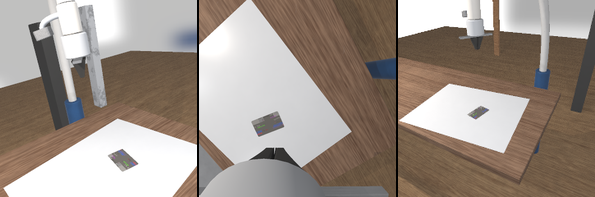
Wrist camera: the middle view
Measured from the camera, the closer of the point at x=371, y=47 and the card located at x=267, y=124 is the card located at x=267, y=124.
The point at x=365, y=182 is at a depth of 50.2 inches.
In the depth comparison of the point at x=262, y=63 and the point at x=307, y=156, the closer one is the point at x=262, y=63.
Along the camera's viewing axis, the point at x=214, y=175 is 26.6 inches out.
